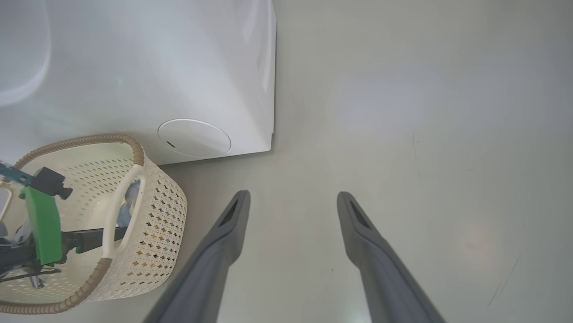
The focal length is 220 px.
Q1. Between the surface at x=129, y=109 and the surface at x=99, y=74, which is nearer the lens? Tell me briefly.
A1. The surface at x=99, y=74, it seems.

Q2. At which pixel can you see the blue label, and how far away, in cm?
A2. I don't see a blue label.

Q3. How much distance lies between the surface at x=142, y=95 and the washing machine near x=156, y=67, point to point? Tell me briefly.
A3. 5.3 centimeters or so.

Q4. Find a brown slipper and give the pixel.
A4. This photo doesn't show any brown slipper.

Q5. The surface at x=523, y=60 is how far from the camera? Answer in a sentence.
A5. The camera is 36.0 centimeters from the surface at x=523, y=60.

